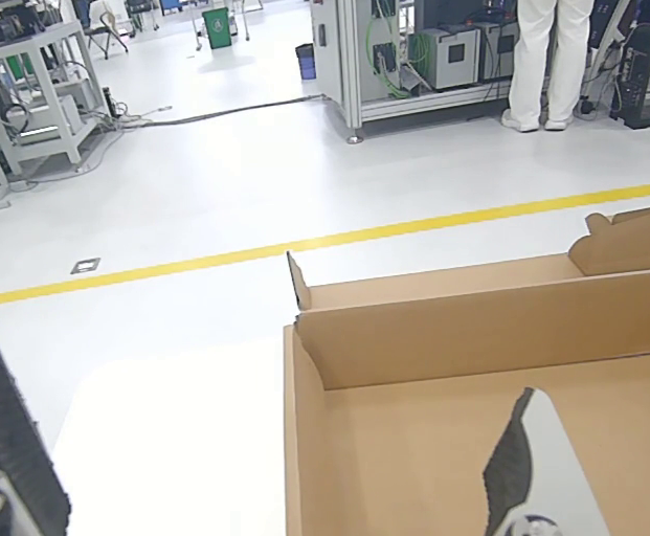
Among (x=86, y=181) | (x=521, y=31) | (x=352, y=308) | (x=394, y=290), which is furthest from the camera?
(x=86, y=181)

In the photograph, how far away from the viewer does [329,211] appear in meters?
2.424

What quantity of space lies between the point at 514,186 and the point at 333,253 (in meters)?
0.921

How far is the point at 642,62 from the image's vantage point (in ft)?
9.309

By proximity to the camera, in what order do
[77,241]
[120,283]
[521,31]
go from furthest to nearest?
[521,31] > [77,241] > [120,283]

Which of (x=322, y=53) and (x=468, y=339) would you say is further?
(x=322, y=53)

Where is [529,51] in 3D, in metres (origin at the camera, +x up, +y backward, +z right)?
(1.025, -2.733, 0.972)

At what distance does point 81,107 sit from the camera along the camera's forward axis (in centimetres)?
376.2

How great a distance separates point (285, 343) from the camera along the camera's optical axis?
1.128 ft

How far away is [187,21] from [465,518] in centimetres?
719.6

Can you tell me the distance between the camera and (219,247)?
2.258 metres

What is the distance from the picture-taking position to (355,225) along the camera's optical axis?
2286 millimetres

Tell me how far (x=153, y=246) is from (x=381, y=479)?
7.201 feet

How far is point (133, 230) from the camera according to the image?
2.500 meters

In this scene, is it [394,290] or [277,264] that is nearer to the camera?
[394,290]

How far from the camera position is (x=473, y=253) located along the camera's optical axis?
2.011m

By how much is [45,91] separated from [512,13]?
277.3 centimetres

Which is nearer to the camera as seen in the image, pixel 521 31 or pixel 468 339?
pixel 468 339

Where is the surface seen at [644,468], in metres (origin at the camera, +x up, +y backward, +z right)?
(-0.121, -0.307, 0.196)

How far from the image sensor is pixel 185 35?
626.9cm

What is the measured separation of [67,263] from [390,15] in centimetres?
213.6

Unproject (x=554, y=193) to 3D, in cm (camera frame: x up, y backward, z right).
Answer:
(31.0, -236.1, 97.7)

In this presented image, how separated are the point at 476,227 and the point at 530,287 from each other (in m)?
1.859
